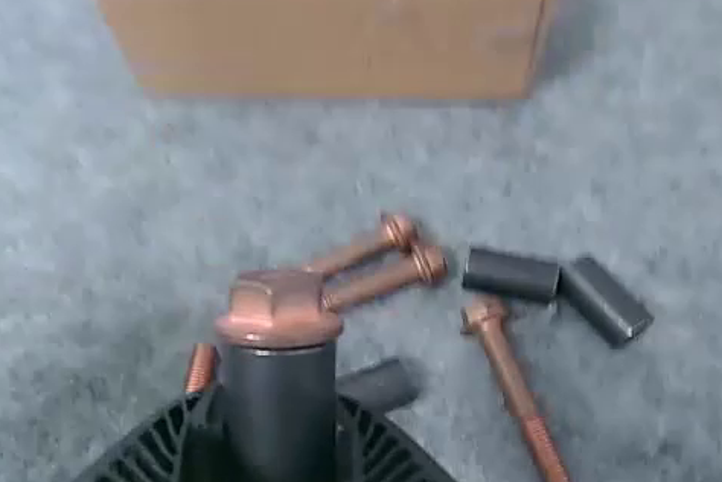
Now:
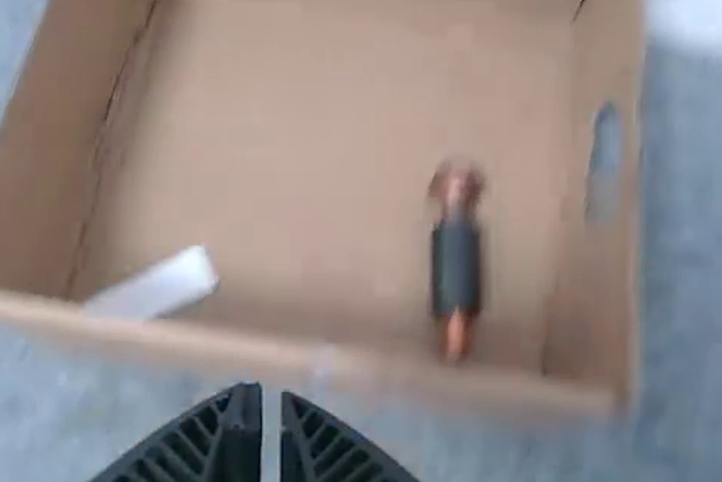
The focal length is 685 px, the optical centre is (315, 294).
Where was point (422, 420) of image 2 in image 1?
[421, 109]
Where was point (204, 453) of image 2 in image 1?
on the gripper
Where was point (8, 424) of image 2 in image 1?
[108, 144]
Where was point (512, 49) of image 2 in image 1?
out of view
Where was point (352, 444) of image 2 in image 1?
on the gripper
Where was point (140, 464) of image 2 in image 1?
on the gripper
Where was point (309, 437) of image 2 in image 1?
on the gripper
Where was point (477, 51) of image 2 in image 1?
out of view
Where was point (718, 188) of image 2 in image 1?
out of view
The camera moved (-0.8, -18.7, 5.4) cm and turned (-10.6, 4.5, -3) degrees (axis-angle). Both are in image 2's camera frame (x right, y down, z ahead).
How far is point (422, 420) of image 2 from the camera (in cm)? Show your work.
Match in image 1: (421, 109)
Lens distortion: small
With the camera's turn undone = (421, 109) rotated by (10.6, -4.5, 3) degrees = (385, -28)
Parallax in y = -28 - 420 = -448 px
Pixels from centre = -28 - 294 = -322 px
Depth = (focal length * move down - pixels from centre * move ahead) / parallax = (685 * (-18.7) - (-322) * 5.4) / (-448) = (-12809.5 - (-1738.8)) / (-448) = -11070.7 / (-448) = 24.7 cm
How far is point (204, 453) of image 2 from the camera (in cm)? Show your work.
Match in image 1: it moves with the camera, so can't triangulate
Estimated depth: about 11.5 cm
